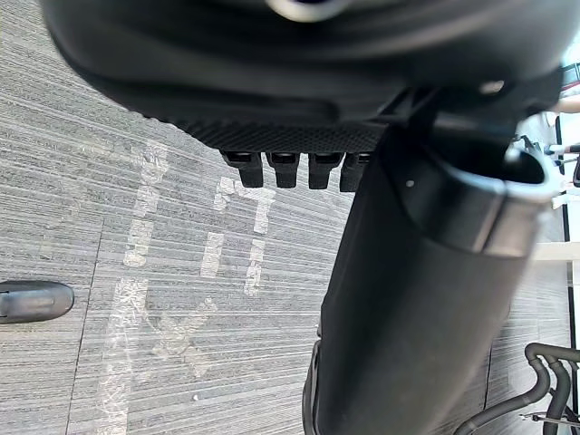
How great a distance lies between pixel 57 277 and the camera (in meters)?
0.475

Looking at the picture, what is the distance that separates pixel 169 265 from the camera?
589 millimetres

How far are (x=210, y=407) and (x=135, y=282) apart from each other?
344 mm

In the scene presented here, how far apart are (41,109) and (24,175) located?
12.4 centimetres

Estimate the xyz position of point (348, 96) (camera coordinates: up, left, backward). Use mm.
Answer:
(23, -8, -46)

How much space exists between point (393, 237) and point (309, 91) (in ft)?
0.095

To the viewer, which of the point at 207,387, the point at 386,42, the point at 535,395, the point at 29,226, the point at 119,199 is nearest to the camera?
the point at 386,42

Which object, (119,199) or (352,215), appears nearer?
(352,215)

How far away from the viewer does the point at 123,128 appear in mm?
553

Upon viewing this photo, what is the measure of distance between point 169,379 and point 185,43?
0.695 meters

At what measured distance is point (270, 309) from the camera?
2.451ft

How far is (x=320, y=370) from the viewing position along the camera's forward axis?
0.062 metres

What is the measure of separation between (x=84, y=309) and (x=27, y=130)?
332 mm

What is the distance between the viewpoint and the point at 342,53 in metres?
0.040

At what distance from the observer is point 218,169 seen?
67.3cm

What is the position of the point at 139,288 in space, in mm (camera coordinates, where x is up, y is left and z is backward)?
(-119, 335, -552)

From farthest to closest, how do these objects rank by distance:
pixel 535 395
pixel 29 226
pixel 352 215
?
pixel 535 395
pixel 29 226
pixel 352 215

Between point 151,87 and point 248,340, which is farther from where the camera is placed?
point 248,340

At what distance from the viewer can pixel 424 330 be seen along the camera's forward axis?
49 millimetres

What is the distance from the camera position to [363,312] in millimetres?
52

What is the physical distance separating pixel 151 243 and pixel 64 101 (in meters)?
0.302

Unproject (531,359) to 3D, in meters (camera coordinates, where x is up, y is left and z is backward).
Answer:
(-0.497, -0.881, -1.031)

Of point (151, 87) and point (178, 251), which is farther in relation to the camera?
point (178, 251)
